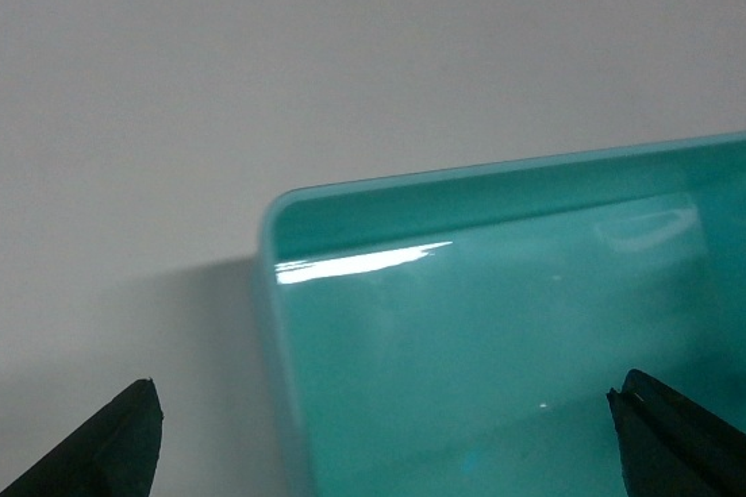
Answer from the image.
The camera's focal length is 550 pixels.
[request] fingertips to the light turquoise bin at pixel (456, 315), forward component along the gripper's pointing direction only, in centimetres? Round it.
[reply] Around 17 centimetres forward.
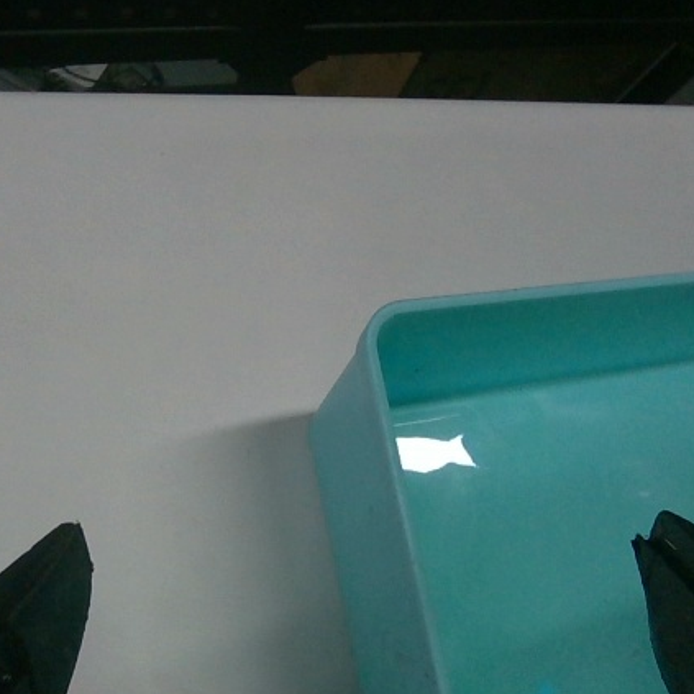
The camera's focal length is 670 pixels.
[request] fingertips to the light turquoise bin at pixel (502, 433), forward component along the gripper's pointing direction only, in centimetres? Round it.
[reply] Around 19 centimetres forward.
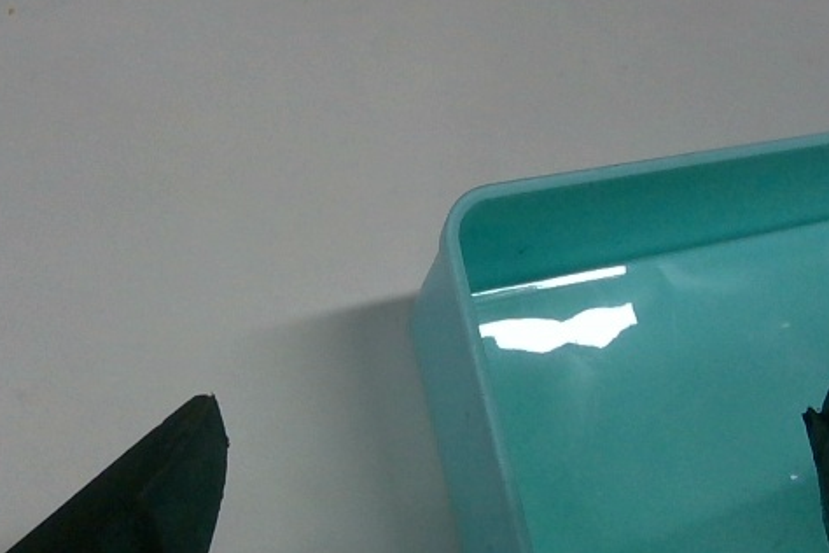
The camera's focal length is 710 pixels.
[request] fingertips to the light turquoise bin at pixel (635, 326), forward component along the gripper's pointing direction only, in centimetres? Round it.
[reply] Around 18 centimetres forward.
